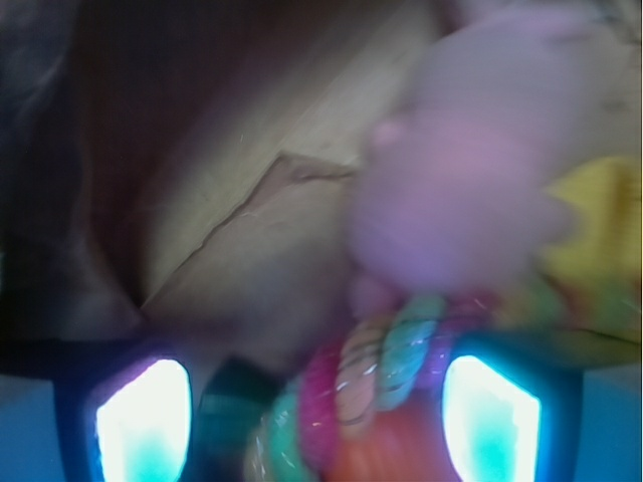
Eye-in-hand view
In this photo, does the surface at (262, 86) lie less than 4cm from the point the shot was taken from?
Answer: No
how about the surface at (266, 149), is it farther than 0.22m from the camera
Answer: No
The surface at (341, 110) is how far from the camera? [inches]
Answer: ~3.5in
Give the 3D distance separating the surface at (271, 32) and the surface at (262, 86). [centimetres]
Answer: ~1.4cm
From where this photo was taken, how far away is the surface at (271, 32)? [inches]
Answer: ~3.4in
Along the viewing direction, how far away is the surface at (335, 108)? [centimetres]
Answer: ~9.0cm
